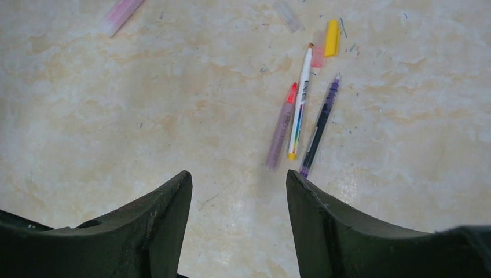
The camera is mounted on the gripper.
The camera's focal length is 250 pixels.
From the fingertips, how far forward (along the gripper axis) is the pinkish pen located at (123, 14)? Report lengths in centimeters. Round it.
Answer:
27 cm
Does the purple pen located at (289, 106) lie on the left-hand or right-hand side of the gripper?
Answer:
Right
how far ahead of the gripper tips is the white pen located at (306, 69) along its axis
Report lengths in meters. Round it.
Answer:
0.16 m
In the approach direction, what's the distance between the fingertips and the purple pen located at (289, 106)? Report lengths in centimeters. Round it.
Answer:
13 cm
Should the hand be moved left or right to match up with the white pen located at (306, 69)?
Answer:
Right
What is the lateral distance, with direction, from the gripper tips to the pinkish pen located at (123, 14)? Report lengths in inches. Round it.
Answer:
Left by 6 in
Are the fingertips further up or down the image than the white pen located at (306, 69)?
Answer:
Down
